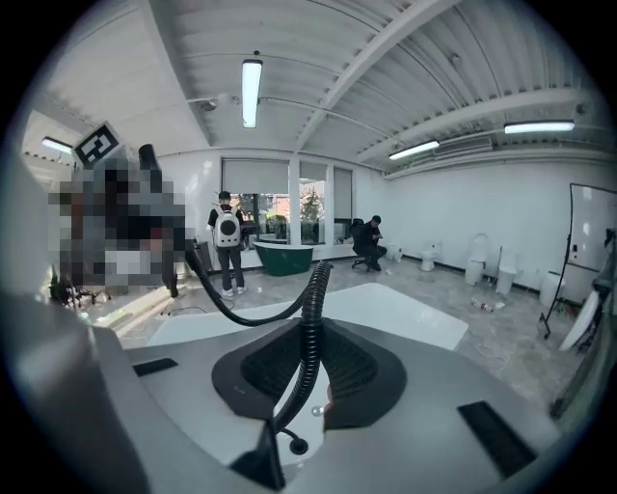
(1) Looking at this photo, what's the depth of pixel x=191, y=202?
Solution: Pixel x=191, y=202 lies at roughly 2.51 metres from the camera.
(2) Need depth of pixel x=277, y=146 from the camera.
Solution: Pixel x=277, y=146 appears at a camera distance of 2.80 metres.
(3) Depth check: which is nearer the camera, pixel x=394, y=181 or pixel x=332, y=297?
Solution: When pixel x=394, y=181 and pixel x=332, y=297 are compared by distance to the camera, the closer is pixel x=332, y=297.
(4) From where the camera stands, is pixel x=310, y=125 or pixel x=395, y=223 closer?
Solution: Out of pixel x=310, y=125 and pixel x=395, y=223, closest to the camera is pixel x=310, y=125.
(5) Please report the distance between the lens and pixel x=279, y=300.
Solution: Pixel x=279, y=300 has a depth from the camera of 2.00 metres.
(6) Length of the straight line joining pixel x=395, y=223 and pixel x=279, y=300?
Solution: Pixel x=395, y=223 and pixel x=279, y=300 sit about 4.14 metres from each other.
